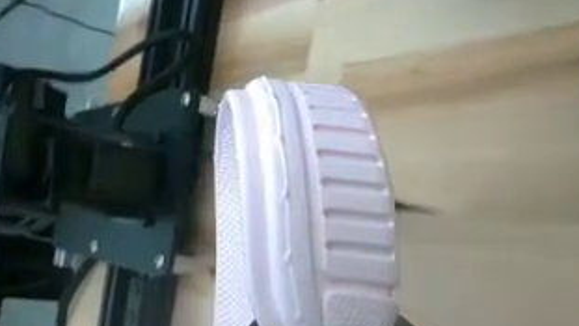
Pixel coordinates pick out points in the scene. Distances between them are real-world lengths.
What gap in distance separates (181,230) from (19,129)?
11.7 cm

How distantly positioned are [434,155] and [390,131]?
3.0 centimetres

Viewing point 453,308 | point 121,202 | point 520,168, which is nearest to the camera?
point 453,308

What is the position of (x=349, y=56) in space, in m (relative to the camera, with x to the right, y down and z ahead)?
(0.031, -0.055, 0.330)

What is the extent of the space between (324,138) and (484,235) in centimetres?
11.3

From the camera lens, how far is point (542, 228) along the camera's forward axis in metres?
0.184

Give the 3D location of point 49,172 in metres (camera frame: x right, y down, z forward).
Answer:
(-0.146, 0.006, 0.364)

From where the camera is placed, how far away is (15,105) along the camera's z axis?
13.56 inches

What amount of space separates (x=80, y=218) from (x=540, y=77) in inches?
13.67

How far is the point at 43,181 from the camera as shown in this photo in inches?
14.20

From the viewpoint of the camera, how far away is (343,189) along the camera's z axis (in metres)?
0.100

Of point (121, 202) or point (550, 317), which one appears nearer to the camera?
point (550, 317)

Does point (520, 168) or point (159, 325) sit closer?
point (520, 168)

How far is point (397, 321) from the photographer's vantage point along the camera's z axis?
94mm

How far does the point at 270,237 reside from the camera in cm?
9.4

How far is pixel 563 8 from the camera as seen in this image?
24.3cm

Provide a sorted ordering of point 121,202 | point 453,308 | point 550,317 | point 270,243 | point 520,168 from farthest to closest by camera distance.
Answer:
point 121,202 → point 520,168 → point 453,308 → point 550,317 → point 270,243

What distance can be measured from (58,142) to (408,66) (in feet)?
0.698

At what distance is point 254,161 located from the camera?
0.335ft

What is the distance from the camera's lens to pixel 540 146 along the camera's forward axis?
236mm

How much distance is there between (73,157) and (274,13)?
15.4cm

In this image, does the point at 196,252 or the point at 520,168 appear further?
the point at 196,252

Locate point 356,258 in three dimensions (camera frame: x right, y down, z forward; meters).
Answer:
(0.010, 0.015, 0.095)
